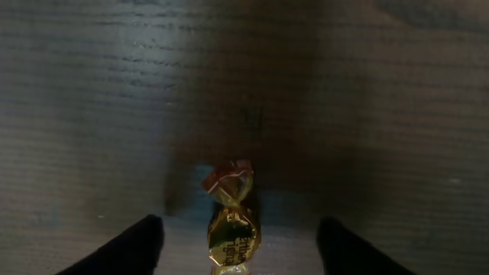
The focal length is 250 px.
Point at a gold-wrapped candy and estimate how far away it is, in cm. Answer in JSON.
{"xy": [233, 233], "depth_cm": 9.1}
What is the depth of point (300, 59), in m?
0.084
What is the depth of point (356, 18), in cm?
7.9
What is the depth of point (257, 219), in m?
0.100
